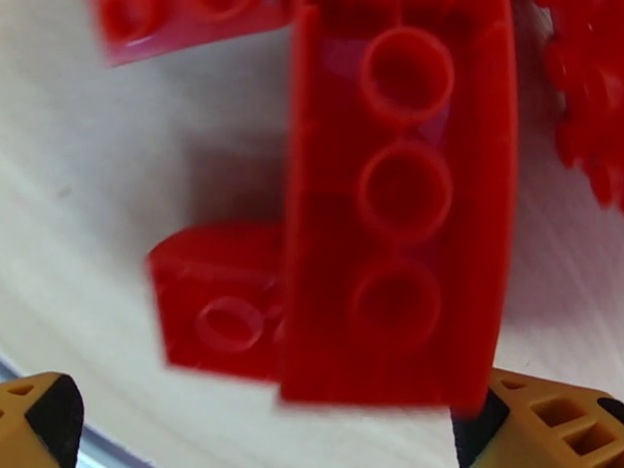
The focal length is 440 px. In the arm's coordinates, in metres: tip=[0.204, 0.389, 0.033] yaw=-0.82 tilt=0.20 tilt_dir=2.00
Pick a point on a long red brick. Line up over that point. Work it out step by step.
Long red brick: pixel (397, 203)
Going straight down, the gripper lands at: (287, 335)
Offset right in the image ≈ 0.019 m
Offset up in the image ≈ 0.055 m
Image right, in the arm's axes = (cos(yaw), sin(yaw)) = (cos(-0.82), sin(-0.82)) = (0.682, -0.731)
Image up, in the arm's axes = (-sin(yaw), cos(yaw)) = (0.731, 0.682)
Move = offset right · image right + offset up · image up = 0.019 · (0.682, -0.731) + 0.055 · (0.731, 0.682) = (0.053, 0.024) m
Goal = tip + move = (0.204, 0.389) + (0.053, 0.024) = (0.257, 0.413) m
Length of the move = √(0.053² + 0.024²) = 0.058 m
Already lined up (within 0.02 m)? 0.058 ≥ 0.02, so no
